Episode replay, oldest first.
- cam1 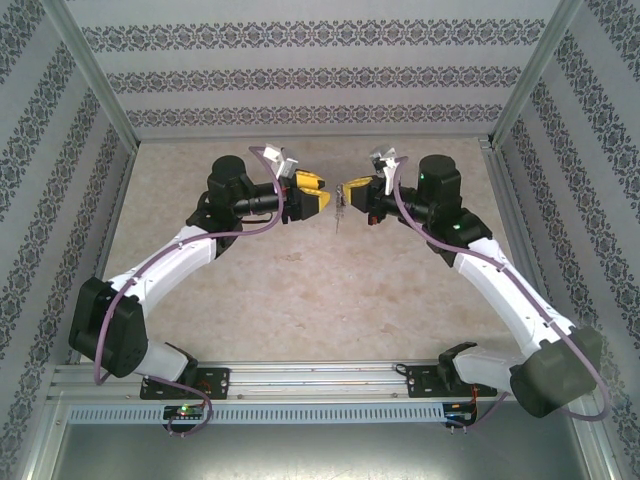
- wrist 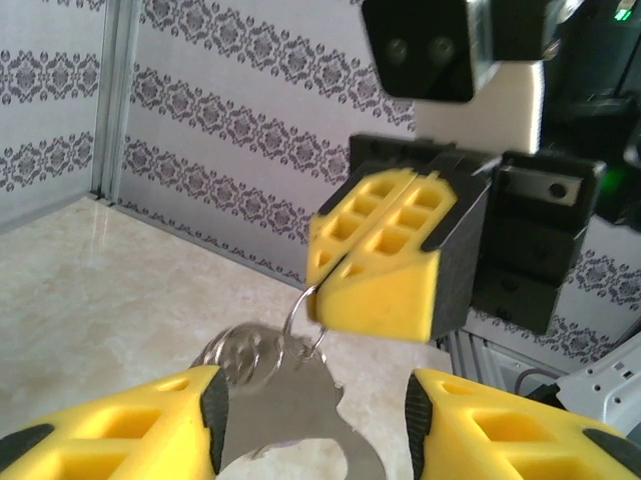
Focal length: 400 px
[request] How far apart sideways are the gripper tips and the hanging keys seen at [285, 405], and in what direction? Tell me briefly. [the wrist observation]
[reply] Just about 9 mm to the left.
